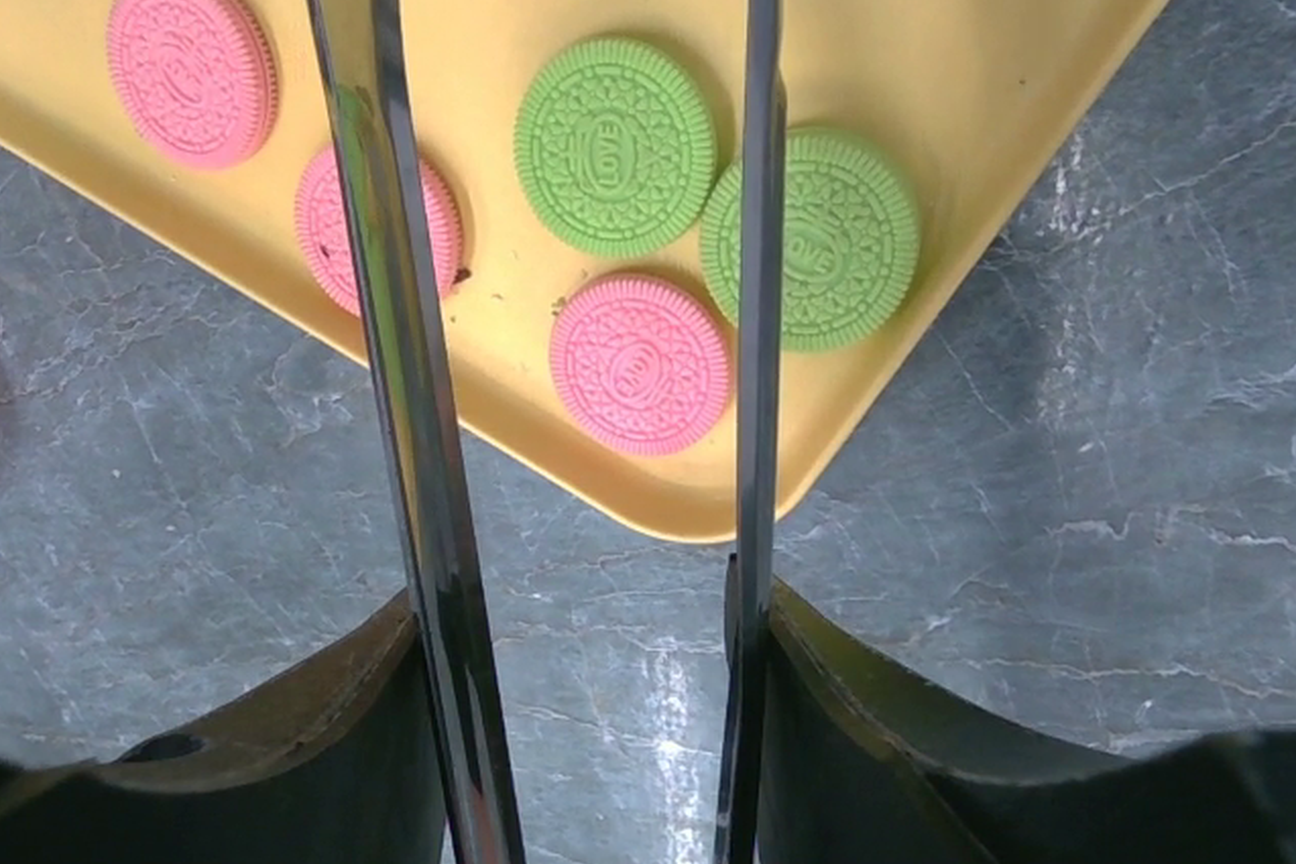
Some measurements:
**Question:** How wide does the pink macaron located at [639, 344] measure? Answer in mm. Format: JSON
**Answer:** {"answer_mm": 44}

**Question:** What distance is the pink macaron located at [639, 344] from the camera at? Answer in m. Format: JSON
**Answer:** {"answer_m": 0.201}

